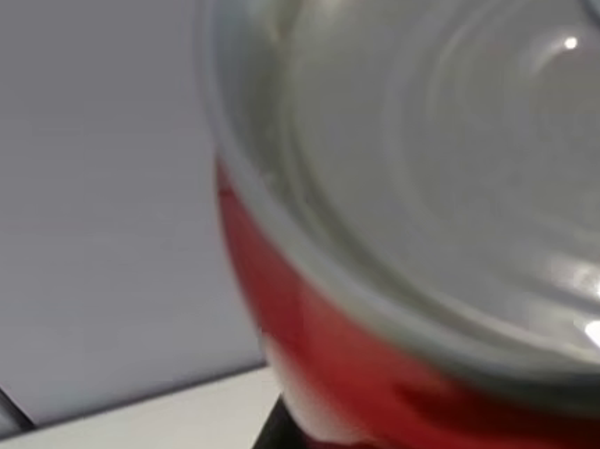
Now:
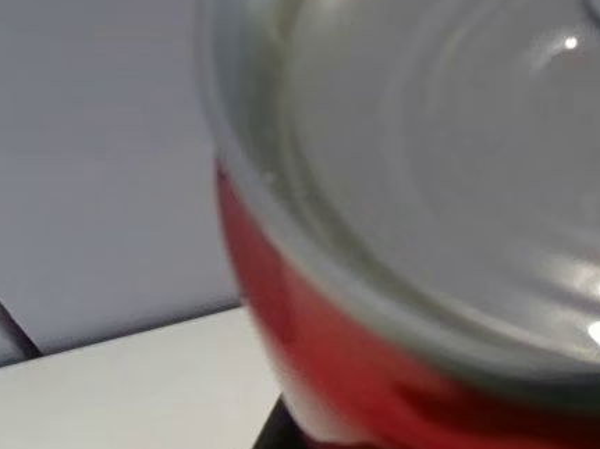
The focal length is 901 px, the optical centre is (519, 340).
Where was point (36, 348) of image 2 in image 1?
[31, 421]
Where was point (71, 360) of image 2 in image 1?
[67, 432]
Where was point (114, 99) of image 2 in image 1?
[95, 222]
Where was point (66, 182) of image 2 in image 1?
[53, 289]
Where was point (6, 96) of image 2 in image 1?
[0, 225]
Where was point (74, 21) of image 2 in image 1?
[60, 165]
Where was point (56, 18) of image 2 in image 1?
[44, 164]
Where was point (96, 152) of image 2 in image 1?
[80, 264]
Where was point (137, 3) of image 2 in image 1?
[114, 148]
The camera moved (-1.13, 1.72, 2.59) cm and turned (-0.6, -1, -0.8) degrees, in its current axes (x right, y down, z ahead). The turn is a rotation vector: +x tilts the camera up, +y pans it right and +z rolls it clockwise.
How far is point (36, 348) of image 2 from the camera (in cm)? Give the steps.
Match in image 1: (31, 421)
Lens distortion: small
Without the rotation = (31, 421) rotated by (0.6, 1, 0.8) degrees = (51, 404)
Parallax in y = 404 - 348 = 56 px
Pixels from centre = 404 - 340 = 64 px
Depth = (focal length × move down - pixels from centre × move ahead) / parallax = (901 × 1.72 - 64 × 2.59) / 56 = (1549.72 - 165.76) / 56 = 1383.96 / 56 = 24.7 cm
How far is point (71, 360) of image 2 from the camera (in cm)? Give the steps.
Match in image 1: (67, 432)
Lens distortion: small
Without the rotation = (67, 432) rotated by (0.6, 1, 0.8) degrees = (86, 416)
Parallax in y = 416 - 360 = 56 px
Pixels from centre = 416 - 340 = 76 px
Depth = (focal length × move down - pixels from centre × move ahead) / parallax = (901 × 1.72 - 76 × 2.59) / 56 = (1549.72 - 196.84) / 56 = 1352.88 / 56 = 24.2 cm
